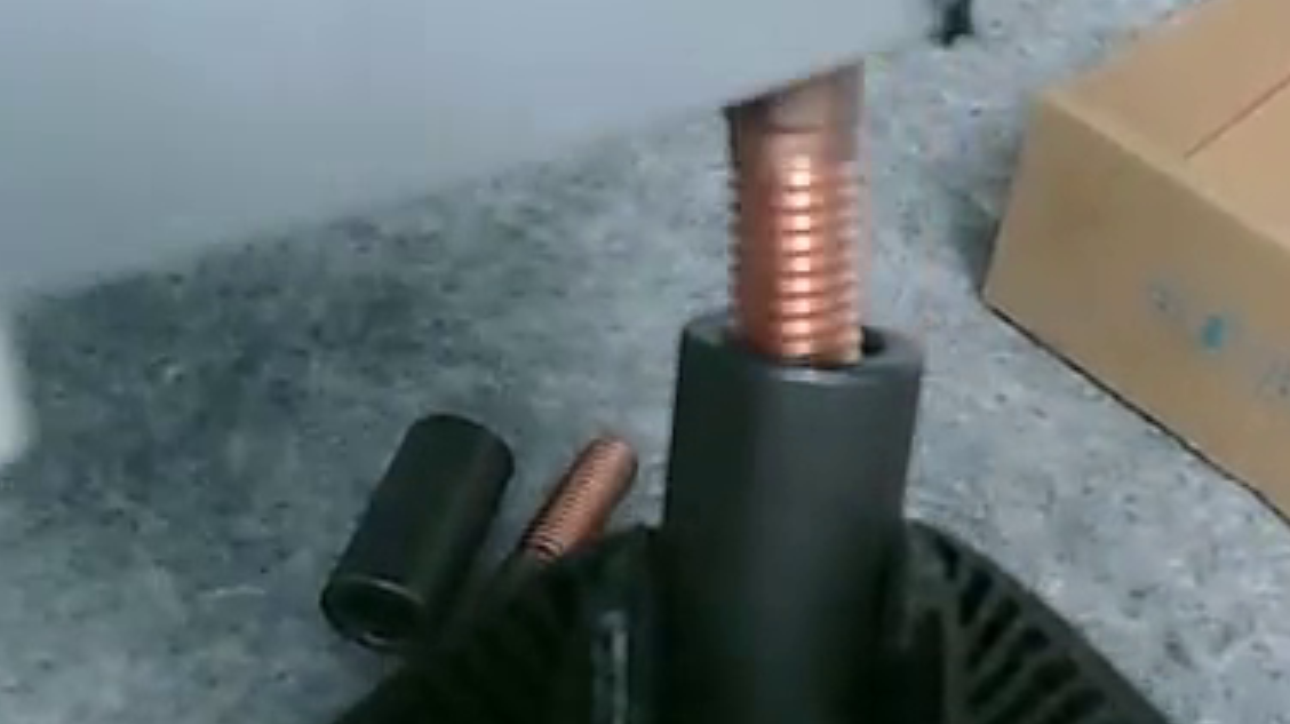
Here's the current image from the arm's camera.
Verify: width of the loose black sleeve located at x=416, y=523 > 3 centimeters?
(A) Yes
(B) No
(B) No
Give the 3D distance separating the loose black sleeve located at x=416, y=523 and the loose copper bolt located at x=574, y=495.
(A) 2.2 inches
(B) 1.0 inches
(B) 1.0 inches
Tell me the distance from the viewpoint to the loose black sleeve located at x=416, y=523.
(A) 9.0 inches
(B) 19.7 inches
(A) 9.0 inches
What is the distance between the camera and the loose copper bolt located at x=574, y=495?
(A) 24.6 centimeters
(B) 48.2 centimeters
(A) 24.6 centimeters
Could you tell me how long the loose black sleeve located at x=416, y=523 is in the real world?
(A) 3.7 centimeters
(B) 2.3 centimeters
(A) 3.7 centimeters
